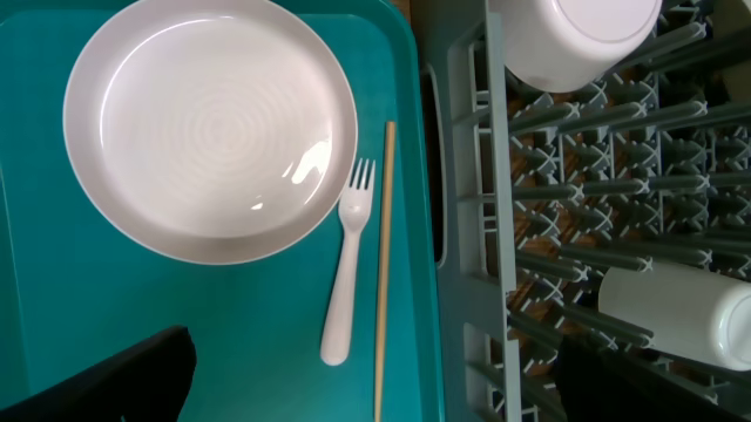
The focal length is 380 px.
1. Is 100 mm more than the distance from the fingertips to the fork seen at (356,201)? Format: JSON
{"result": false}
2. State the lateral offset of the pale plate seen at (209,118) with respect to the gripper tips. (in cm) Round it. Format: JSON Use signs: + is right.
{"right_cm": -12}
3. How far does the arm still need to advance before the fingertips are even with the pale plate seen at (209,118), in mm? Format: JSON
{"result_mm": 200}
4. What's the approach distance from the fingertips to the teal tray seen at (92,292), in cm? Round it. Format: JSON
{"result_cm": 14}
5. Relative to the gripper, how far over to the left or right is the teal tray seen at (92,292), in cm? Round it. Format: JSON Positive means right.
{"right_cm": -19}
